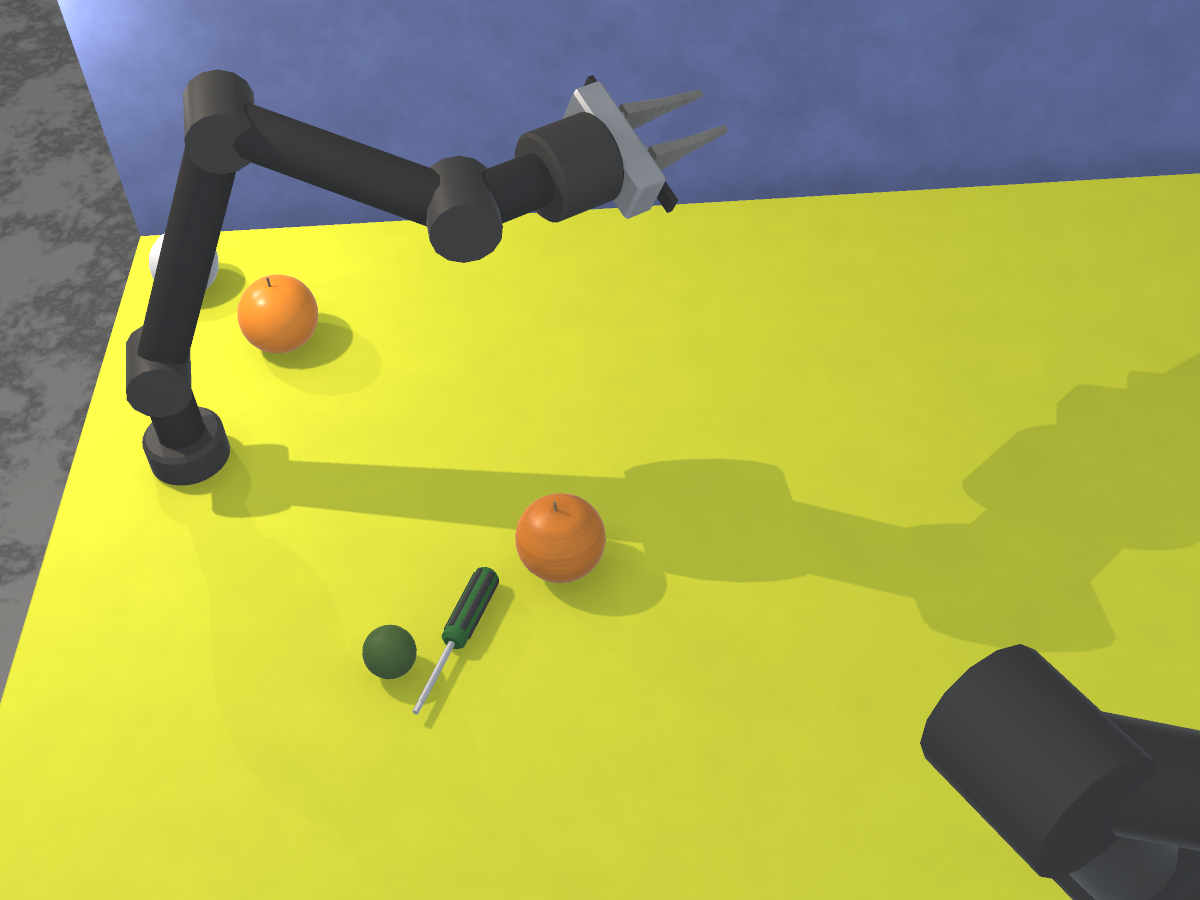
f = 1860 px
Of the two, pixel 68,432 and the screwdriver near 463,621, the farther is pixel 68,432.
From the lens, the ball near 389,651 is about 1.45 metres away.
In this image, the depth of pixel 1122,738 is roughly 0.88 metres.
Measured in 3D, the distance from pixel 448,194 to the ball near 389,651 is 0.36 metres.
